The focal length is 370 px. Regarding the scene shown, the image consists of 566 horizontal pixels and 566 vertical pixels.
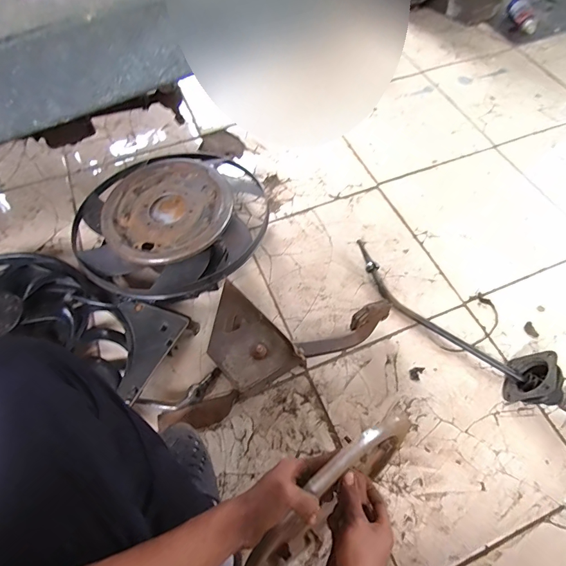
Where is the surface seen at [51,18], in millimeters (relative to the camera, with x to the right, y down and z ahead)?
(-230, -264, 373)

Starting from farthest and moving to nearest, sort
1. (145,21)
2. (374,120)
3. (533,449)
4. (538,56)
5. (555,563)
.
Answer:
(538,56) → (374,120) → (533,449) → (555,563) → (145,21)

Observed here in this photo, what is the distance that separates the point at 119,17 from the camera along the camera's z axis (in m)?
0.389

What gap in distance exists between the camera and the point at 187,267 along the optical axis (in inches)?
30.92

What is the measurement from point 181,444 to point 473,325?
649 mm

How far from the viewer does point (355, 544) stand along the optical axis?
1.405 ft

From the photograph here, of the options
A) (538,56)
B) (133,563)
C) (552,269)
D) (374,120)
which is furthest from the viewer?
(538,56)

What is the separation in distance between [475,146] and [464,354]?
62.4 centimetres

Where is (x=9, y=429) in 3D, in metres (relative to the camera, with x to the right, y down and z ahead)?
(-0.261, 0.140, 0.357)

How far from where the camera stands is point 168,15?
16.54 inches

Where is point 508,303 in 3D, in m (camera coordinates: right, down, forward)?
(0.507, 0.046, 0.842)

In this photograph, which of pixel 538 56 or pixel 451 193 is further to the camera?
pixel 538 56

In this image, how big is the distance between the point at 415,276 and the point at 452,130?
1.665 ft

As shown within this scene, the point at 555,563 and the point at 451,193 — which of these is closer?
the point at 555,563

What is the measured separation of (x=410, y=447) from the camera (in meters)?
0.706

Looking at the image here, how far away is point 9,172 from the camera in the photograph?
100.2 cm

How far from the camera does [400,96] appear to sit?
3.745 ft

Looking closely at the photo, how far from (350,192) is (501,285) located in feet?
1.408

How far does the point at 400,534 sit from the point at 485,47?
144.2 centimetres

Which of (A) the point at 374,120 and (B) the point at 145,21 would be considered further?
(A) the point at 374,120

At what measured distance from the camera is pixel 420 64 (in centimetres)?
121.1

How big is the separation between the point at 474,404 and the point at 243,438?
0.460m

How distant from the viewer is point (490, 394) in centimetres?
75.2
